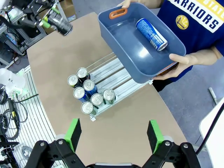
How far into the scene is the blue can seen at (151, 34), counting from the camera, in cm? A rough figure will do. Depth: 43cm.
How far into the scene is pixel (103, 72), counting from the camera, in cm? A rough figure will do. Depth: 69cm.
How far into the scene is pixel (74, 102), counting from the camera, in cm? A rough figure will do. Depth: 66cm.
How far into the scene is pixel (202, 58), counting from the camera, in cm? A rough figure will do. Depth: 40cm.
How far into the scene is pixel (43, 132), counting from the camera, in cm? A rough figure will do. Depth: 74cm.
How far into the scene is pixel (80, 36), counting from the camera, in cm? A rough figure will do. Depth: 77cm.
